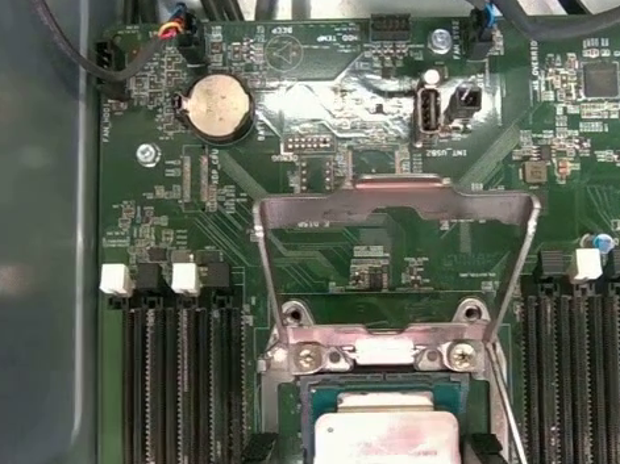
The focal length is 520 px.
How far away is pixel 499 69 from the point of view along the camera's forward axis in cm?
16.6

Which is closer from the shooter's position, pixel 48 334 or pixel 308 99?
pixel 48 334

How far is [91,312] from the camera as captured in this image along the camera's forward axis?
0.539ft

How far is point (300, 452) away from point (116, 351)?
0.214ft

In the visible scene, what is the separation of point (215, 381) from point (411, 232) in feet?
0.252

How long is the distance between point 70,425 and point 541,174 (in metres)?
0.162

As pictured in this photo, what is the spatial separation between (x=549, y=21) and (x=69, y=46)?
13.9cm

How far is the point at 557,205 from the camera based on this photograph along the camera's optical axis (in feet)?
0.528

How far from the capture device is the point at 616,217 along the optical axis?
15.9 centimetres

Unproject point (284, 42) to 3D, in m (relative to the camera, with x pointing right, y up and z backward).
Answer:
(-0.008, 0.061, -0.172)

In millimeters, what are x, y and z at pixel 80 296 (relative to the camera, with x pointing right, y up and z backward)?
(-70, -20, -162)

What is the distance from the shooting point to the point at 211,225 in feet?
0.552

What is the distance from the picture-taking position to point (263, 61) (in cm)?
17.2

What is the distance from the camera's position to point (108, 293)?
0.155 m

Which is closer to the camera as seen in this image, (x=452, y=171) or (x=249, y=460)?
(x=249, y=460)

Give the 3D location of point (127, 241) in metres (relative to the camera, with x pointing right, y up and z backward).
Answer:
(-0.058, -0.003, -0.170)

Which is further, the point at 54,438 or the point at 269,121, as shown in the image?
the point at 269,121

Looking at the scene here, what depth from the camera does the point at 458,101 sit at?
0.157 meters

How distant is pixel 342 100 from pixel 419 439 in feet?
0.353

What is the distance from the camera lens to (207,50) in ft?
0.571

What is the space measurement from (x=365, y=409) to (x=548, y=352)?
0.059 meters
